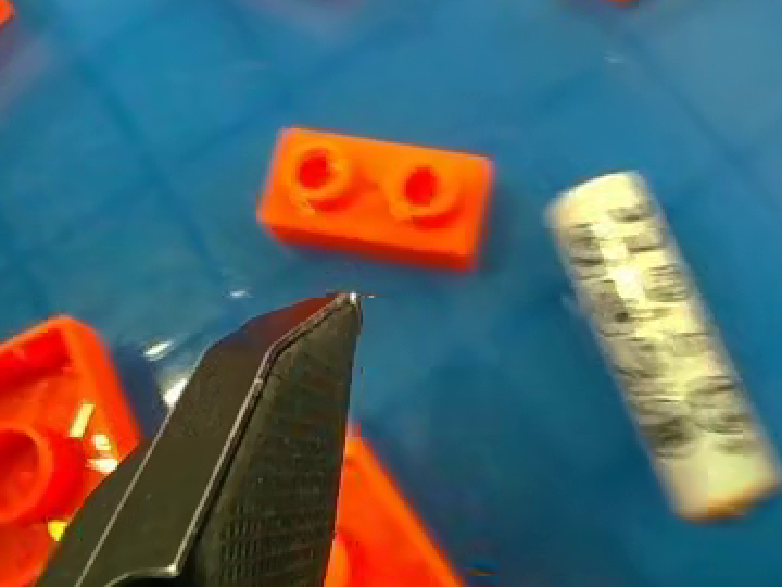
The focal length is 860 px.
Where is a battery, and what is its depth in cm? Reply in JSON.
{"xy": [659, 340], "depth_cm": 12.1}
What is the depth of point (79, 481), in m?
0.12
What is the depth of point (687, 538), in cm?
12.2
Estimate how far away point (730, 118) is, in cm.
14.6
